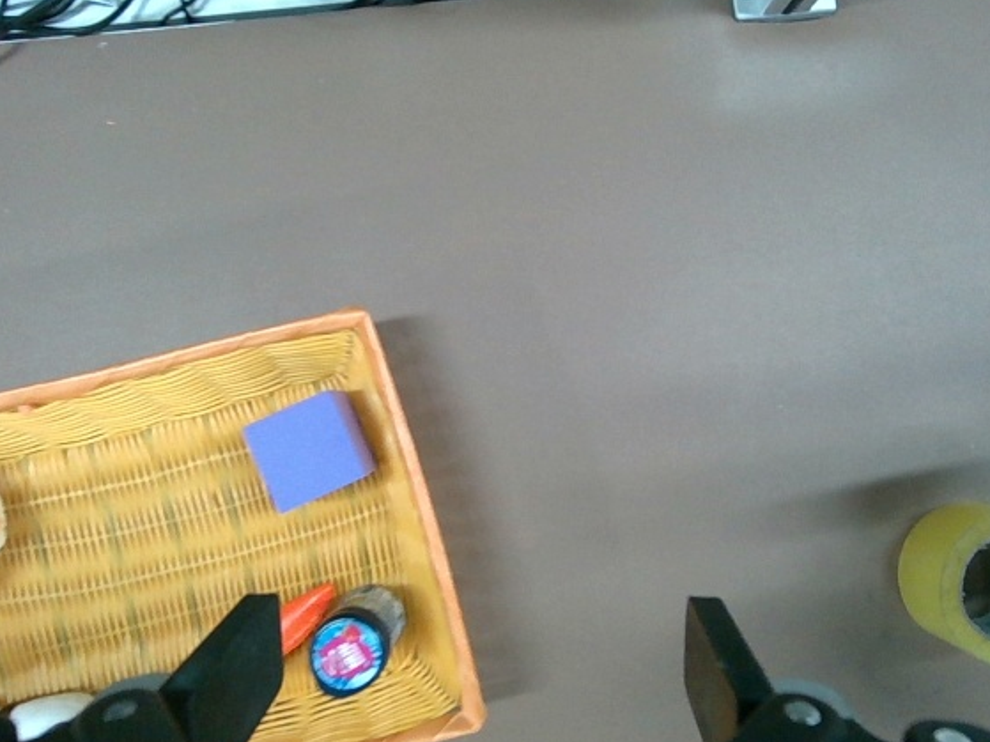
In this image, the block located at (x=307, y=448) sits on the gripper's left.
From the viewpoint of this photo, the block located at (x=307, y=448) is 17in away.
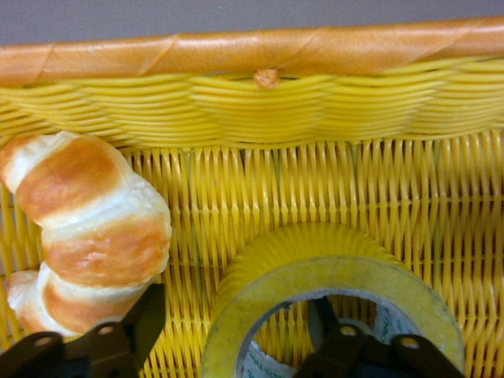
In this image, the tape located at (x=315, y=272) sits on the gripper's right.
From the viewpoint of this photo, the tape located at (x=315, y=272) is 5in away.
